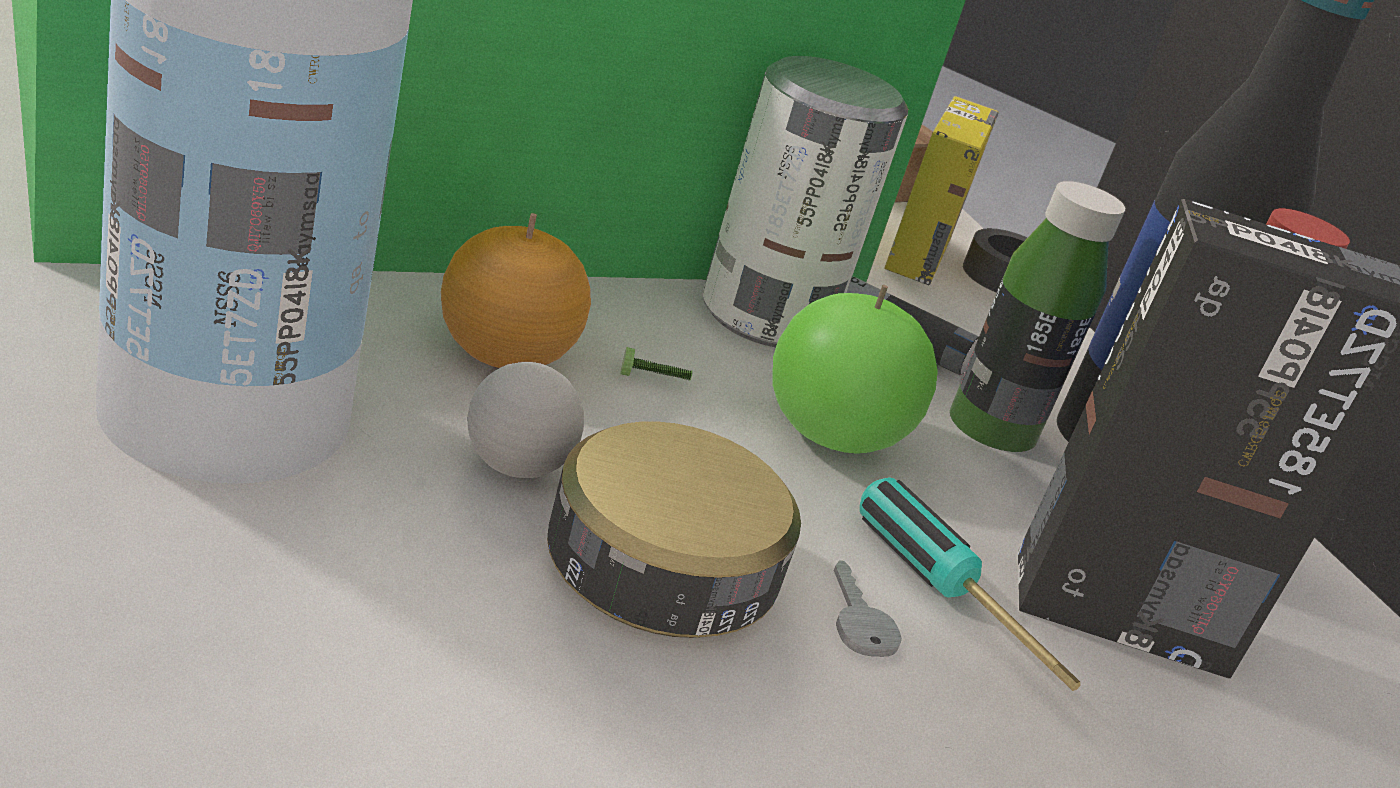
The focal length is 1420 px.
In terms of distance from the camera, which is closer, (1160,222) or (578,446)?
(578,446)

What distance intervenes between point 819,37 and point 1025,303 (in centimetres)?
15.9

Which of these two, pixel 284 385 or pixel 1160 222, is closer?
pixel 284 385

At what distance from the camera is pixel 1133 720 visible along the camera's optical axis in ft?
1.632

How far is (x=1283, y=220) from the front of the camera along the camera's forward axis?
1.768 feet

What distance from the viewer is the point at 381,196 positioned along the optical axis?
471mm

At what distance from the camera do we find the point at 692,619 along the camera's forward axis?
0.465 metres

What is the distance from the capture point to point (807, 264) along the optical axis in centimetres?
63.9

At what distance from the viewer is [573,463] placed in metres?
0.484

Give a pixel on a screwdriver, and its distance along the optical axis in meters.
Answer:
[940, 556], 0.524 meters

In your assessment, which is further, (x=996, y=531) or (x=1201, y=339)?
(x=996, y=531)

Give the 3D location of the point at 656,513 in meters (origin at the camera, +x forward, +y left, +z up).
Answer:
(0.470, 0.014, -0.040)

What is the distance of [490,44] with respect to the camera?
59.2cm

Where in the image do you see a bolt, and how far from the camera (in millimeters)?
(651, 366), 607 millimeters

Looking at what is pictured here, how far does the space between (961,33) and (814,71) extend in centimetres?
378.2

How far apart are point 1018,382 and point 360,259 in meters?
0.295

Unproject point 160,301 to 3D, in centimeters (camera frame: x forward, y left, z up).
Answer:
(44.7, 17.0, 2.9)

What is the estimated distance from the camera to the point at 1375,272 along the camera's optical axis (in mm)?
473

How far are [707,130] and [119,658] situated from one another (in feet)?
1.192
